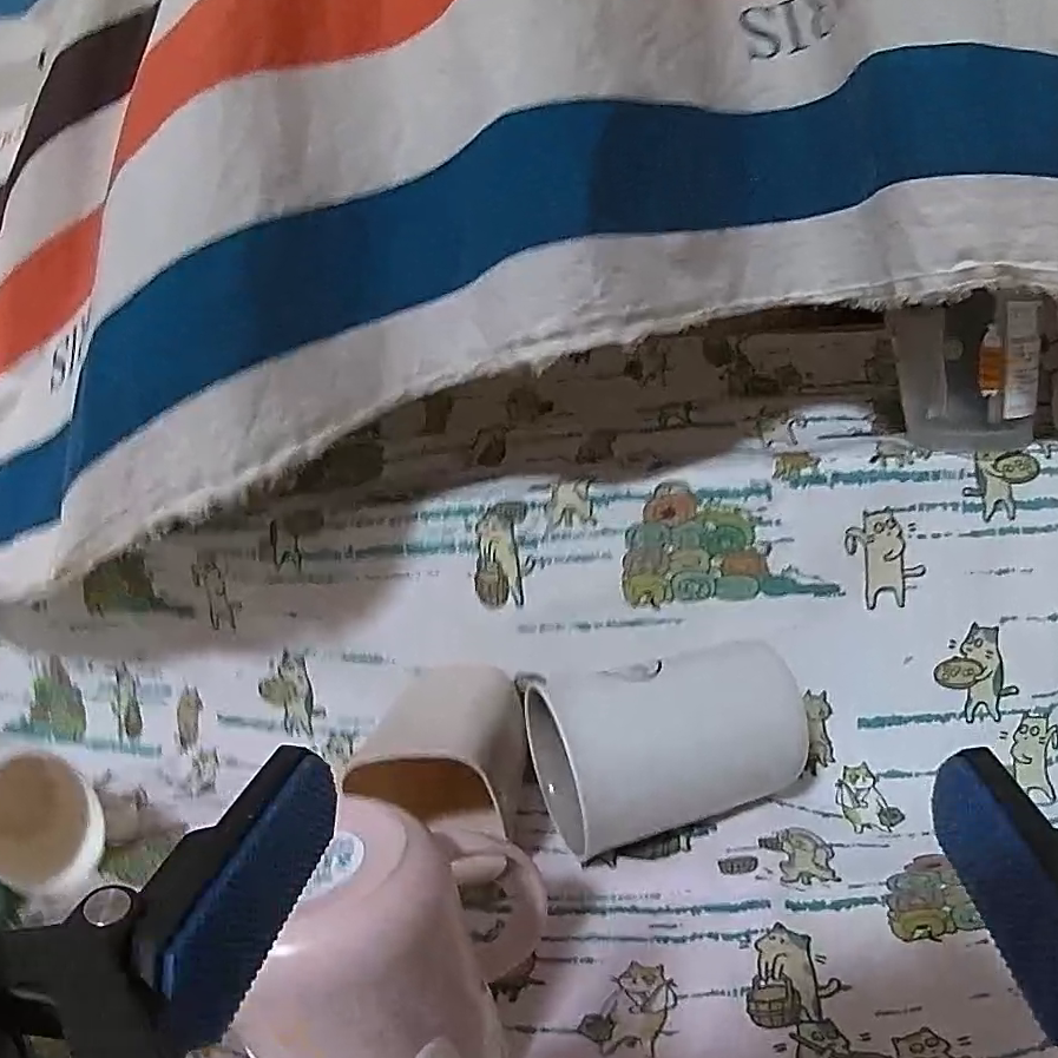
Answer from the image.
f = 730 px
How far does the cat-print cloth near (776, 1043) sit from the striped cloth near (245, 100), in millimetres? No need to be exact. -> Straight line: 436 millimeters.
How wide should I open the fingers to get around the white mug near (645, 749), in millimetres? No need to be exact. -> I'd say 73 millimeters.
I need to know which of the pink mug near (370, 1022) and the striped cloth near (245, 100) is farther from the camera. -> It would be the striped cloth.
